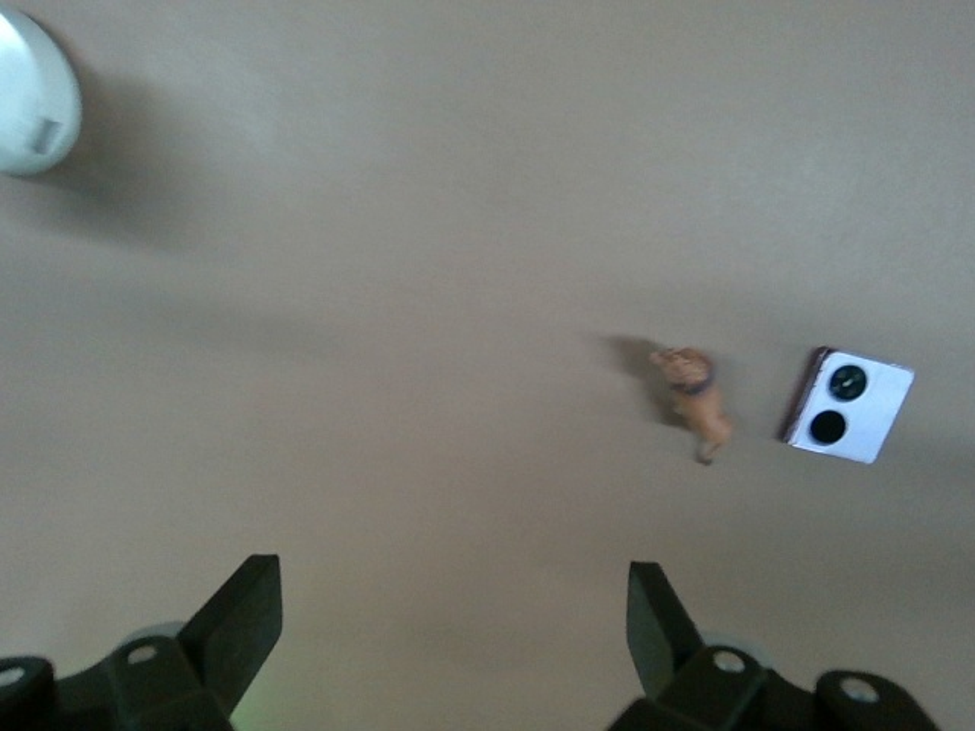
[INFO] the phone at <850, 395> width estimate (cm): 8.2
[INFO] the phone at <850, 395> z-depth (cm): 47.7
